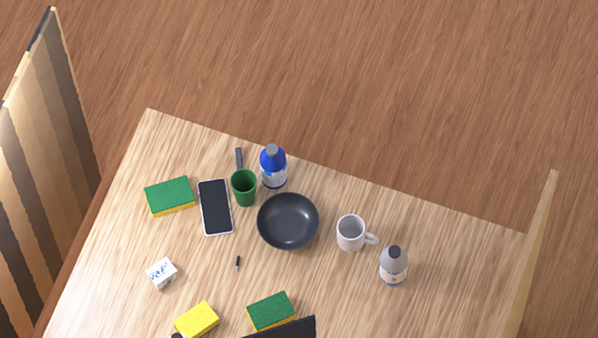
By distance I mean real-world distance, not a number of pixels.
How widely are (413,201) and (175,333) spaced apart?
703 mm

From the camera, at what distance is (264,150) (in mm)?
4674

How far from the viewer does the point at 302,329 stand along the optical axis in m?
4.166

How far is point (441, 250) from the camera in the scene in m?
4.706

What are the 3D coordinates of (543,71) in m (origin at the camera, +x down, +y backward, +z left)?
(-0.282, -5.582, -0.704)

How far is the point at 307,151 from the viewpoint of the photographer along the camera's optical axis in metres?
5.494

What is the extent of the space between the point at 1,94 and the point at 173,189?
3.392 ft

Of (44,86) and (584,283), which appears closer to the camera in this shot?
(44,86)

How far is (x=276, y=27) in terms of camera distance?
5658 millimetres

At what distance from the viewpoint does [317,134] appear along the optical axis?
18.095 feet

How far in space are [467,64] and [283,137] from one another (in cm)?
57.7

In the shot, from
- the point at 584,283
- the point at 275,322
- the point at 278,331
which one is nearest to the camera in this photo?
the point at 278,331

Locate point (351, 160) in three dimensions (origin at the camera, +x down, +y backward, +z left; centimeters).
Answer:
(-2.3, -547.9, -14.9)

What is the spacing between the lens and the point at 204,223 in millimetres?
4738

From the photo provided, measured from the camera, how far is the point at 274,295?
4625 mm

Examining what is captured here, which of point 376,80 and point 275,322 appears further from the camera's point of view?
point 376,80

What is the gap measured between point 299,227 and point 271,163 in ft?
0.614
